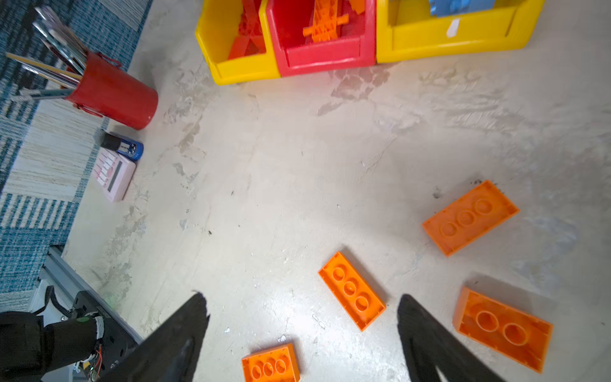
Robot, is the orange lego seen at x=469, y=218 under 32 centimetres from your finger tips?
yes
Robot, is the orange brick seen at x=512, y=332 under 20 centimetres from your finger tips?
yes
